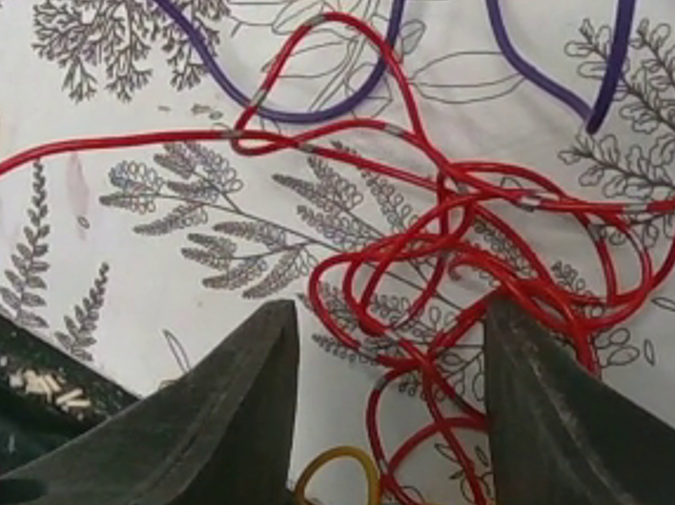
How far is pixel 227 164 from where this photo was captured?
0.174 meters

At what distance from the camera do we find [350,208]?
163 mm

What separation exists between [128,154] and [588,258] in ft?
0.304

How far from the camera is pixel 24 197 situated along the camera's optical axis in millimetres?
200

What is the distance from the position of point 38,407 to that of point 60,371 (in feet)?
0.043

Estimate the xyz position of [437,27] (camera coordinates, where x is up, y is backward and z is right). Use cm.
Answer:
(3.7, -15.1, 1.7)

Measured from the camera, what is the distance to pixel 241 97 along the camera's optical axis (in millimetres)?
168

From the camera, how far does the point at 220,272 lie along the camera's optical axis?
178 millimetres

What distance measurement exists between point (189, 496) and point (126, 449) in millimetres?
14

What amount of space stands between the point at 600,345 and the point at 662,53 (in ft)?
0.152

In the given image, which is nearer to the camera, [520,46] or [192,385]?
[192,385]

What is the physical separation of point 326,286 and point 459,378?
0.029m

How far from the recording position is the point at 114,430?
95 millimetres

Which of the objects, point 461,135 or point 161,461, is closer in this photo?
point 161,461

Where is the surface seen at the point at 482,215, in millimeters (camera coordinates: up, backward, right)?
(6, -151, 24)

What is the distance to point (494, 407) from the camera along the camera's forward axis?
14.1 centimetres

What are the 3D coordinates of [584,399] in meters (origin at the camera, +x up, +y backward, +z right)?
(-0.016, -0.101, 0.027)

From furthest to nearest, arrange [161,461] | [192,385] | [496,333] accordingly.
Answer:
[496,333] → [192,385] → [161,461]

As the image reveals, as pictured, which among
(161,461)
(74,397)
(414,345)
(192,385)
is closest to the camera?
(161,461)

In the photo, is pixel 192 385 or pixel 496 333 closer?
pixel 192 385

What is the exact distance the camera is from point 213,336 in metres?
0.181

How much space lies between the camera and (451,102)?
15.2 centimetres
